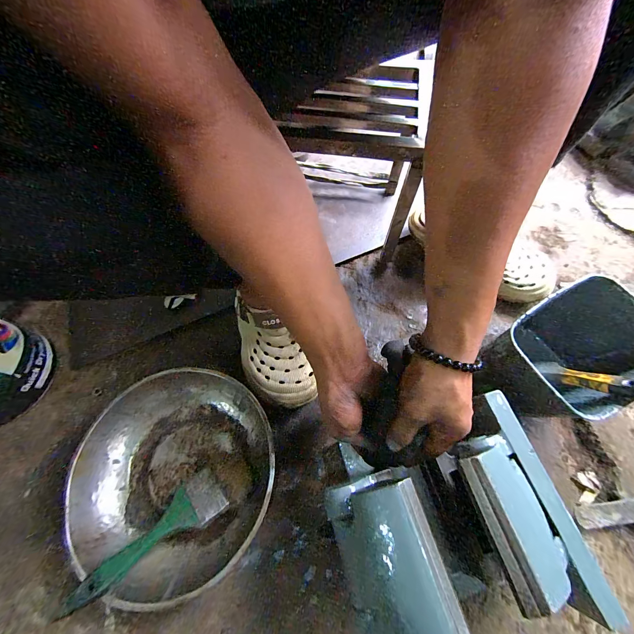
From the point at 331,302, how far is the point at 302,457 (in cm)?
27.2

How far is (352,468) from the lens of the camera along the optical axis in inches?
14.81

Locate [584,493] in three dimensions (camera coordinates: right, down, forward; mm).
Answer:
(360, 237, 378)

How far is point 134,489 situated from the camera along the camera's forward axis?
0.392 m

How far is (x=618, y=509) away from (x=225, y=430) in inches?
20.75

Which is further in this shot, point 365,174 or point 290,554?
point 365,174

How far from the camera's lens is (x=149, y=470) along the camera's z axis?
1.328 feet

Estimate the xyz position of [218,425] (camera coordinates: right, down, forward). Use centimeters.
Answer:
(-14.9, 16.3, 42.5)

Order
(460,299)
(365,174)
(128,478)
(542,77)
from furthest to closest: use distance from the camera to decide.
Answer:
1. (365,174)
2. (128,478)
3. (460,299)
4. (542,77)

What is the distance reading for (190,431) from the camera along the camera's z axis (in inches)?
16.70

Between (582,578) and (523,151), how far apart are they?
0.349 m

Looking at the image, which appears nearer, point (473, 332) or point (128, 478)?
point (473, 332)

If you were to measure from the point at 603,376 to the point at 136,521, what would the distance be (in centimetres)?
59.3

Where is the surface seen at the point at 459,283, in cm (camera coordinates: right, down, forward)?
(10.8, -2.5, 21.3)

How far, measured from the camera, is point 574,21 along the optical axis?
0.141m

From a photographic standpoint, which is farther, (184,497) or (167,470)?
(167,470)

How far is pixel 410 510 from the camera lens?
0.225 meters

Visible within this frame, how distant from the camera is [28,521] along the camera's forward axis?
401 mm

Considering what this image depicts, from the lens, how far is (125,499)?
38.5 centimetres

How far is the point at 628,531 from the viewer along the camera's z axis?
35.7cm

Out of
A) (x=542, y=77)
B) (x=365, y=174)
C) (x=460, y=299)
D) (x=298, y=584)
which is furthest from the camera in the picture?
(x=365, y=174)

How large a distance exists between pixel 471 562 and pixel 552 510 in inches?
3.56

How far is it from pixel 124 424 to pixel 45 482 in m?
0.157
